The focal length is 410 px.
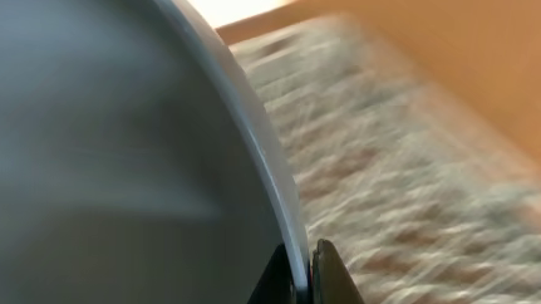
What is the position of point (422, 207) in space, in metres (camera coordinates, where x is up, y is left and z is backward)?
(-0.068, -0.185, -0.489)

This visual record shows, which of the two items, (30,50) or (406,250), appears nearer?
(30,50)

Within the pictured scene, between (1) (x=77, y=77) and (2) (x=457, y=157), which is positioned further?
(2) (x=457, y=157)

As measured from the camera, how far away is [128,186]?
0.466 feet

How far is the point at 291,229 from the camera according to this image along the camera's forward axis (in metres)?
0.082

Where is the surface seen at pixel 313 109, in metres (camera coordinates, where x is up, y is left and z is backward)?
(0.058, -0.059, -0.558)

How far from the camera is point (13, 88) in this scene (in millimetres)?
139

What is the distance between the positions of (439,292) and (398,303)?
0.054 metres

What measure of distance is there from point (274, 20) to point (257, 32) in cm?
4.3

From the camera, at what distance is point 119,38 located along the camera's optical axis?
0.413 feet

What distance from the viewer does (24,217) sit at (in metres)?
0.150

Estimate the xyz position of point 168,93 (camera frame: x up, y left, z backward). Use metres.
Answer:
(0.018, 0.031, -0.127)

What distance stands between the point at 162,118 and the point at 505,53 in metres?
0.480

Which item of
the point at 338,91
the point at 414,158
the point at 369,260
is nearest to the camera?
the point at 369,260

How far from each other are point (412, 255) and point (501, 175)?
178 millimetres

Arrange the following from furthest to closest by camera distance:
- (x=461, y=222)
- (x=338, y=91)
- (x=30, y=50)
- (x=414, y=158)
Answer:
(x=338, y=91), (x=414, y=158), (x=461, y=222), (x=30, y=50)

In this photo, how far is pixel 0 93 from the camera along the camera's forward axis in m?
0.139

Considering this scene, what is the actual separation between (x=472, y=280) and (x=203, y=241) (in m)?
0.419

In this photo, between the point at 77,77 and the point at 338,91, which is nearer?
the point at 77,77

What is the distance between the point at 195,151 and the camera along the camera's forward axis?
0.131 meters

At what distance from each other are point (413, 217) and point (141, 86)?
42.3 cm

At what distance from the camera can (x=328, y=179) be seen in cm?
49.8

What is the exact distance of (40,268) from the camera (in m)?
0.152
